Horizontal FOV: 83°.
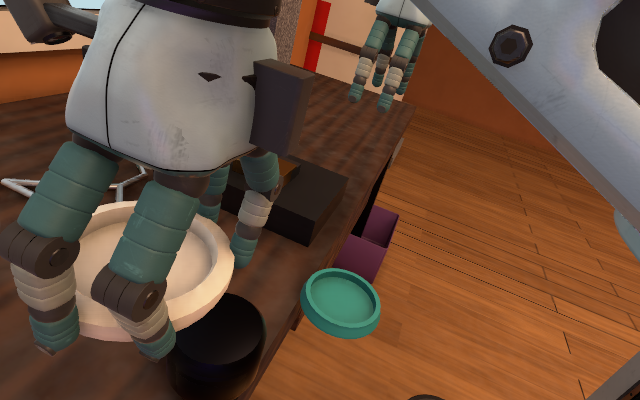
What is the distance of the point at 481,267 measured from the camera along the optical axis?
2.046 meters

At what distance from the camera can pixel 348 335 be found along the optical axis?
42.5cm

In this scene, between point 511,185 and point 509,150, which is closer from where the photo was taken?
point 511,185

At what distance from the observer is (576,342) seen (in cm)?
170.6

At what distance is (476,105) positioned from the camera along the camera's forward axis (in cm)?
487.3

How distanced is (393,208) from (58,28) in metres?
2.311

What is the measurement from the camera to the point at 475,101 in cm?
485.7

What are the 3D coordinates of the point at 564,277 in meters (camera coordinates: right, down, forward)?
(1.479, 0.469, 2.175)

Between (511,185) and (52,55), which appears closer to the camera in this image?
(52,55)

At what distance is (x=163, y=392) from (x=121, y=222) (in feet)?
0.626

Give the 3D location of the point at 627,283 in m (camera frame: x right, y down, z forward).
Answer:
(1.969, 0.535, 2.302)

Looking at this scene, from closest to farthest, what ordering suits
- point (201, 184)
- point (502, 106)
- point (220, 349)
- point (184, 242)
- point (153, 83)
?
point (153, 83) < point (201, 184) < point (184, 242) < point (220, 349) < point (502, 106)

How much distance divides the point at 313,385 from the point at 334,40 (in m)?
1.677

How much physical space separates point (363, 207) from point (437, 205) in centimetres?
116.3

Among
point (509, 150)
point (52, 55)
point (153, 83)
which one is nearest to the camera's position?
point (153, 83)

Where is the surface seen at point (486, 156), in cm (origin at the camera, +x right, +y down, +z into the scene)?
(180.0, -47.0, 388.7)

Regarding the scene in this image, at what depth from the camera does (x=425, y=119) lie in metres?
4.597

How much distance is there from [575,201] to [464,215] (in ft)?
5.240

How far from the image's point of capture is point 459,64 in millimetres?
4742

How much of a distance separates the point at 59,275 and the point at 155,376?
0.822 ft

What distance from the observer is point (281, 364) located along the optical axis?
4.062 ft

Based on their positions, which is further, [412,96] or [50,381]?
[412,96]

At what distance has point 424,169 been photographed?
122.63 inches
